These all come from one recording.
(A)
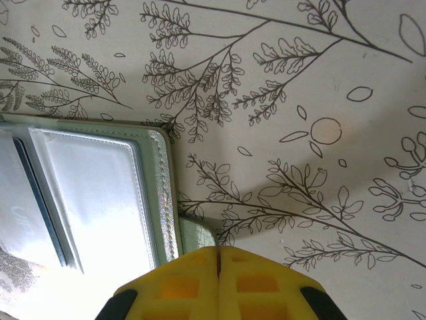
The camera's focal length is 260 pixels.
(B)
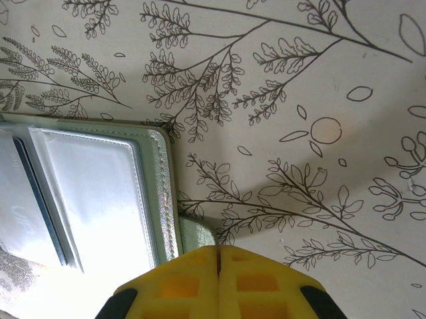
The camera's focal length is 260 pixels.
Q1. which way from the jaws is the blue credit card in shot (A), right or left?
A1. left

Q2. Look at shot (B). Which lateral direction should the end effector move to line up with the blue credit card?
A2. left

